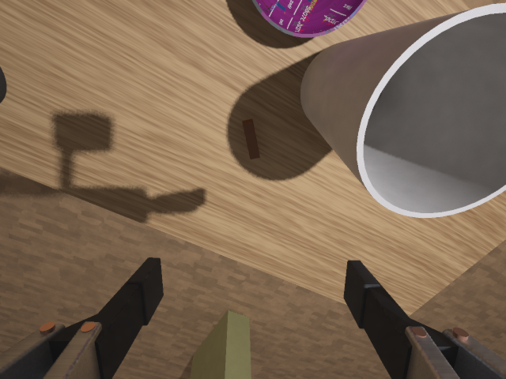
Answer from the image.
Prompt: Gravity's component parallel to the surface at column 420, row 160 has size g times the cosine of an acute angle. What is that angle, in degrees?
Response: 2

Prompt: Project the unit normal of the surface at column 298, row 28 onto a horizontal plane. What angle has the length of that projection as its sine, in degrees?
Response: 59

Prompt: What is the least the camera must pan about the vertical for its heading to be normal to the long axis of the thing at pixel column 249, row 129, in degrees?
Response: 79

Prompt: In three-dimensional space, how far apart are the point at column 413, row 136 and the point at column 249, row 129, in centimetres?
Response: 20.4

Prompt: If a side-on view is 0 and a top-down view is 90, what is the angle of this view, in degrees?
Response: 62

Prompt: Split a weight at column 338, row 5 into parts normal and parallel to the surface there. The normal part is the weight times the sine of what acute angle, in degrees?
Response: 41

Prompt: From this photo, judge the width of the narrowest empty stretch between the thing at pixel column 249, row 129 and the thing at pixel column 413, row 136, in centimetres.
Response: 7.3

